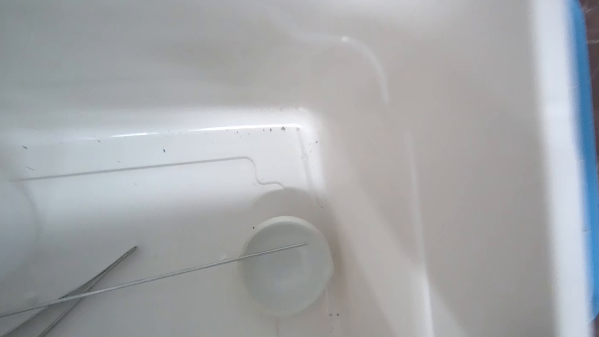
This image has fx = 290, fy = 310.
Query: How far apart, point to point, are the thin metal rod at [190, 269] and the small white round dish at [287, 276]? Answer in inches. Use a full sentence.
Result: Going straight from the thin metal rod at [190, 269] to the small white round dish at [287, 276] covers 2.7 inches.
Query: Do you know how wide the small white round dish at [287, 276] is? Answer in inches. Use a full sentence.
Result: Side to side, the width of the small white round dish at [287, 276] is about 2.6 inches.
